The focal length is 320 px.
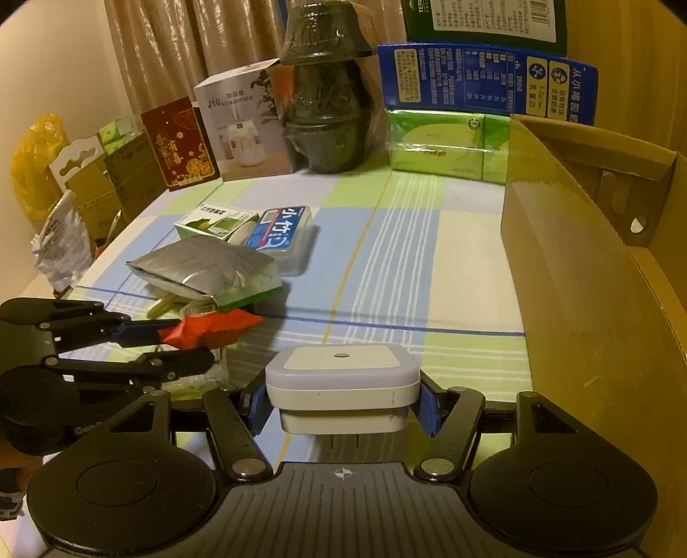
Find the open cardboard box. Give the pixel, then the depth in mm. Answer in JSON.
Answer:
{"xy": [601, 266], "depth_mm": 94}

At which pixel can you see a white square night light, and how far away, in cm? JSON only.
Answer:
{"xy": [341, 386], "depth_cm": 10.0}

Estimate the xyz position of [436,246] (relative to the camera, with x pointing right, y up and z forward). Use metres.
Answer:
(0.090, 0.048, 0.292)

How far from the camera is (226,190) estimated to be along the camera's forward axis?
46.0 cm

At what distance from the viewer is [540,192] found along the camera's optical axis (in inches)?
6.41

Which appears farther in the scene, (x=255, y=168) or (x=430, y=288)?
(x=255, y=168)

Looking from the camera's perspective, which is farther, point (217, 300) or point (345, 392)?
point (217, 300)

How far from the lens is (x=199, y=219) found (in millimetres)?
345

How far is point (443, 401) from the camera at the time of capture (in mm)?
93

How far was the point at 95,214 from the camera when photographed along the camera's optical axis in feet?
2.909

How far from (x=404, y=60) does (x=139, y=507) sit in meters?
0.427

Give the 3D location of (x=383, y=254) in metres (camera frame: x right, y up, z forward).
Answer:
(0.039, 0.040, 0.294)

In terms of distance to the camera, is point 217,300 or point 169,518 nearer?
point 169,518

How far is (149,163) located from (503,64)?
122.4 centimetres

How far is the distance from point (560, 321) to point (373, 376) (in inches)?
4.39

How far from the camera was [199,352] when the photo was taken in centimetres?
18.3

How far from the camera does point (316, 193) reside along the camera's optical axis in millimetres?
401

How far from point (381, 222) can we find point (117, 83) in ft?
6.373

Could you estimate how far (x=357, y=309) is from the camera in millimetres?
252
